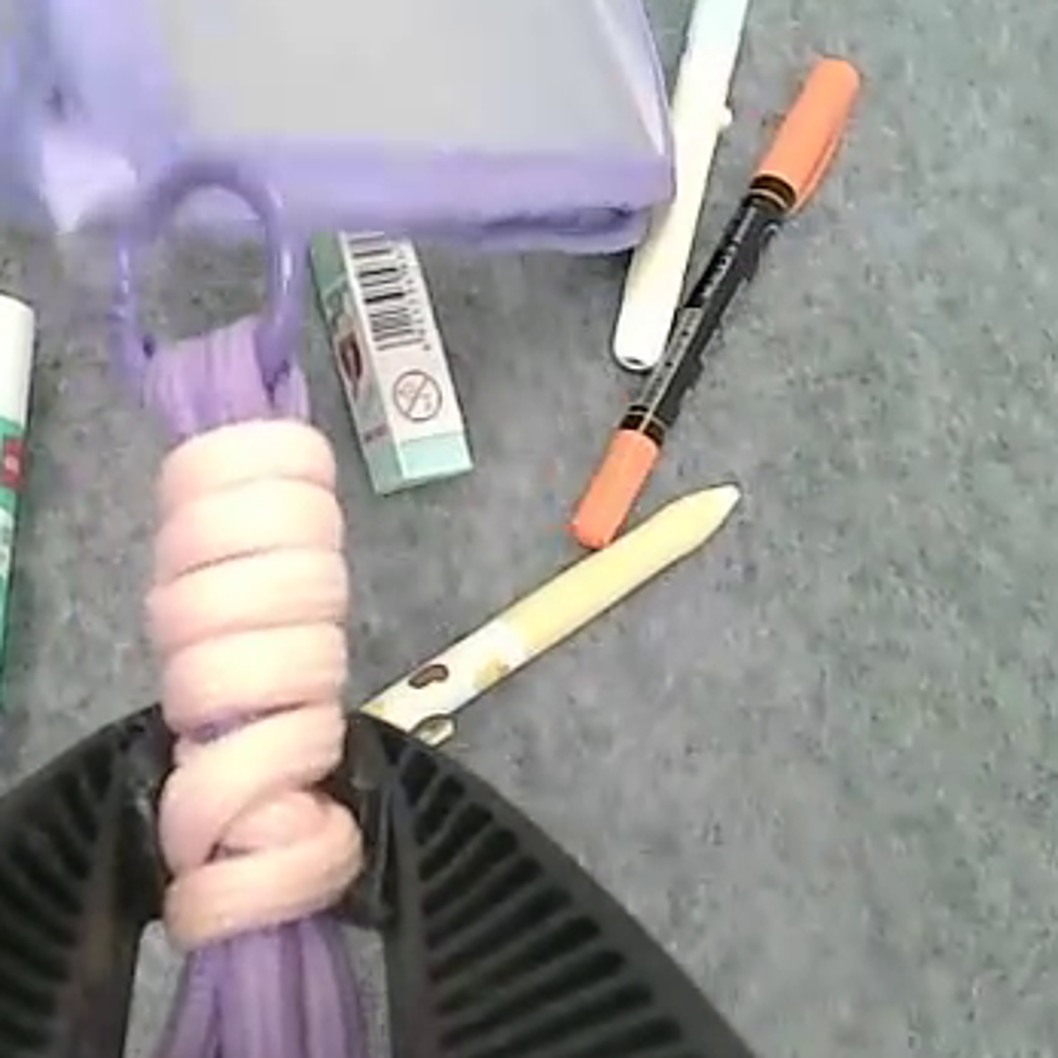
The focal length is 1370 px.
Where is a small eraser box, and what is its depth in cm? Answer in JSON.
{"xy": [394, 364], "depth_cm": 26.2}
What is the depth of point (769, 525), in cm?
31.3
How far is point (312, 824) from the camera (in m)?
0.116
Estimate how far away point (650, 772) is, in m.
0.290
